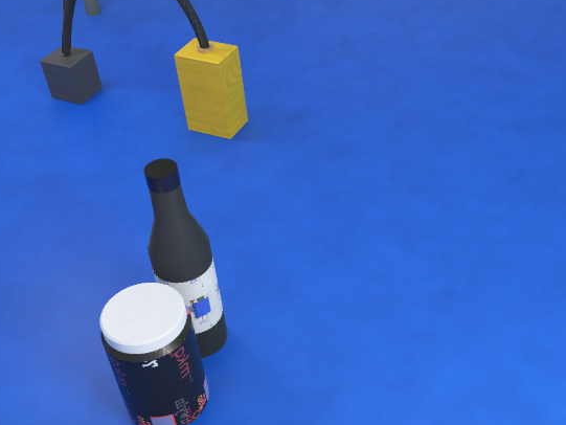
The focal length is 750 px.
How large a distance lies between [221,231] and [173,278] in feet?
0.774

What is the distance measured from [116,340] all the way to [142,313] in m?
0.035

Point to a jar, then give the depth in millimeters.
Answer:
(155,357), 666 millimeters

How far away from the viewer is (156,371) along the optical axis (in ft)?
2.217

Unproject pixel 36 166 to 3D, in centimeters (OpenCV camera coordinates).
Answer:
(-35.6, -6.6, 110.6)

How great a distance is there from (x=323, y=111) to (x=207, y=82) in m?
0.193

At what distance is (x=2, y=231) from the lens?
3.278 feet

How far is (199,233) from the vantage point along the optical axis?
0.727 meters

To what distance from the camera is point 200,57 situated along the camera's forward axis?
105.2 cm

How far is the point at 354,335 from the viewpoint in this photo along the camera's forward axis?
81.4 centimetres

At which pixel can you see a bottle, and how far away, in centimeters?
(184,255), 71.8 centimeters

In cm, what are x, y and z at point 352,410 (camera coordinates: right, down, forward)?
(6.8, 19.6, 74.1)

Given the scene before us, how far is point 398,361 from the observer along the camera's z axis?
782mm

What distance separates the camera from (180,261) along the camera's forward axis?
71.9 cm

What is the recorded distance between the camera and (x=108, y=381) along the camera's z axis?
2.612 ft
